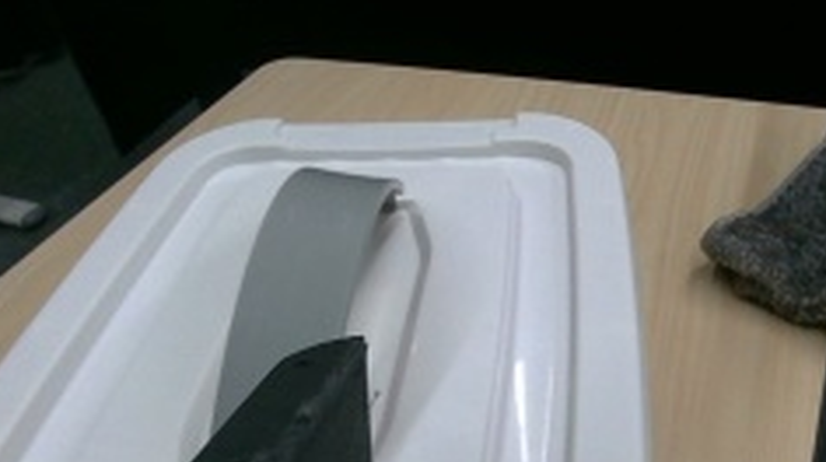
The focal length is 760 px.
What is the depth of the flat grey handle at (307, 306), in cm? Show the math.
True size ≈ 2.5 cm
Endpoints: (242, 282), (343, 320)
Size in pixels = √((343 − 242)² + (320 − 282)²) = 108 px
Depth = focal length × true size ÷ size in pixels = 760 × 2.5 ÷ 108 = 17.6 cm
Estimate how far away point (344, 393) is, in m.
0.09
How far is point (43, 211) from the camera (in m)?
1.71
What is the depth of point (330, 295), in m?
0.17
